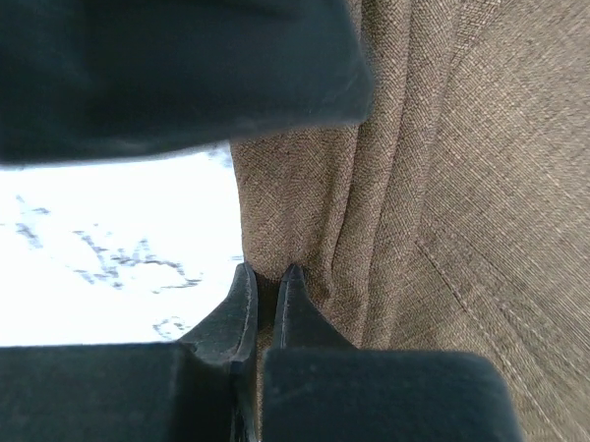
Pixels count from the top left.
What's the range from the camera to the spot at pixel (472,27)?
1) 19.9 centimetres 2) 7.9 centimetres 3) 12.5 centimetres 4) 31.6 centimetres
Answer: 3) 12.5 centimetres
Is the spot at pixel (518,327) at a shallower depth than the spot at pixel (52,288)?
1) No 2) Yes
Answer: 2) Yes
The spot at pixel (552,276) is how far from the camera?
1) 14.1 centimetres 2) 28.6 centimetres
Answer: 1) 14.1 centimetres
Which is nearer to us in this shot, the spot at pixel (438,316) or the spot at pixel (577,30)?
1) the spot at pixel (577,30) 2) the spot at pixel (438,316)
Answer: 1) the spot at pixel (577,30)
From the camera, how far is the spot at pixel (461,184)?
1) 13.8 centimetres 2) 23.9 centimetres 3) 41.5 centimetres
Answer: 1) 13.8 centimetres
